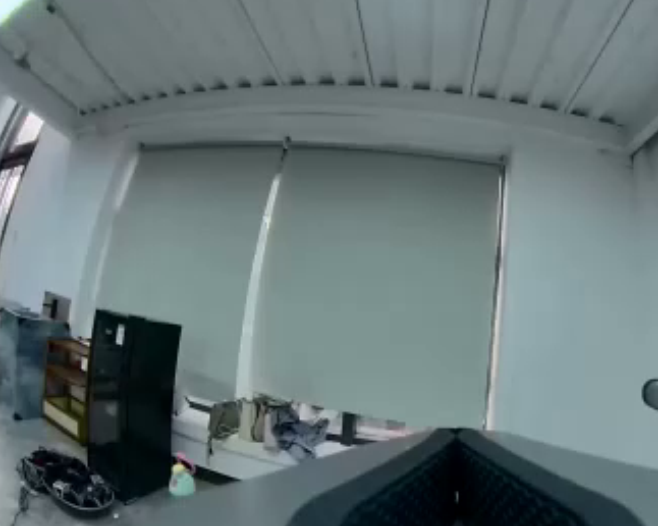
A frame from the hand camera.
the spot at pixel [414, 135] distance to camera = 2.20 m
the spot at pixel [345, 312] camera range = 2.15 m
the spot at pixel [571, 410] depth estimate = 1.34 m
the spot at pixel [530, 143] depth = 1.83 m
farther from viewpoint the spot at pixel [206, 115] vs the spot at pixel [341, 43] = the spot at pixel [206, 115]
depth reading for the spot at pixel [612, 121] = 1.56 m
range the spot at pixel [341, 43] to the spot at pixel [345, 312] = 1.84 m
